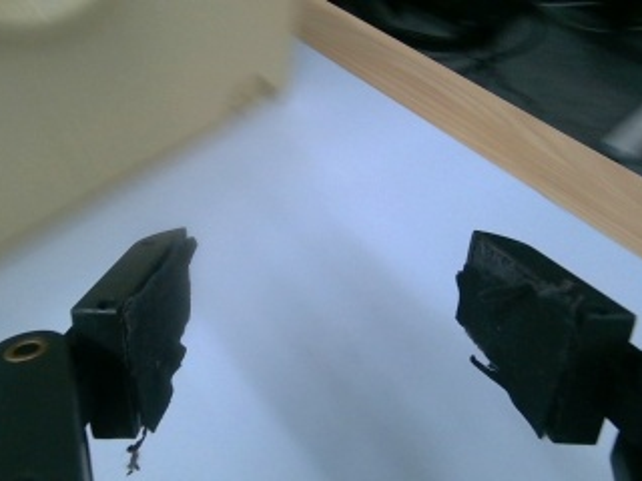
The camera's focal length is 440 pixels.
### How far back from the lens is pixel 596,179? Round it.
I'd say 34cm.

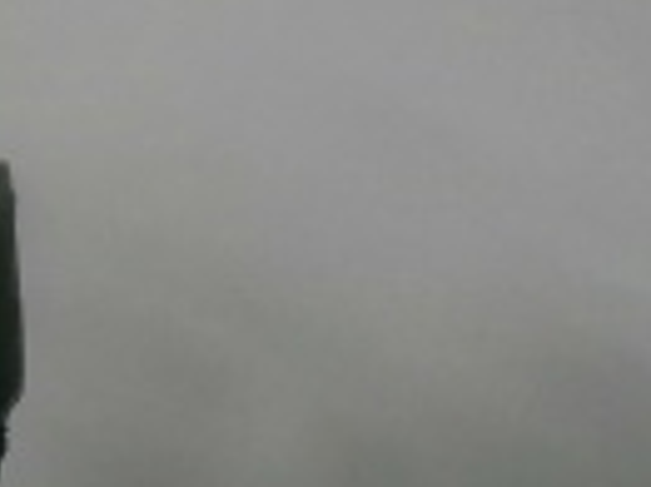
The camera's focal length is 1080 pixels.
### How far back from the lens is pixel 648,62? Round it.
I'd say 20cm.

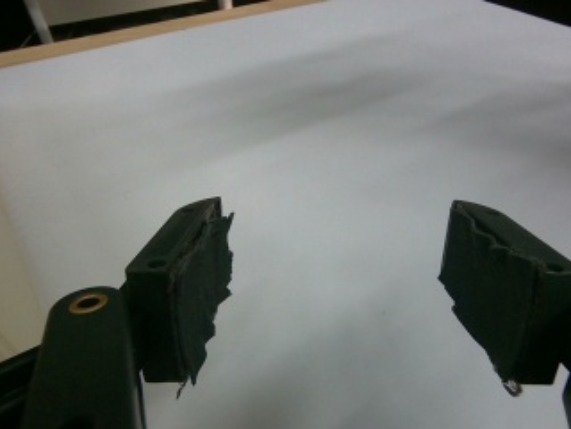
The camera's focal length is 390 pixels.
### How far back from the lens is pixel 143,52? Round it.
I'd say 39cm.

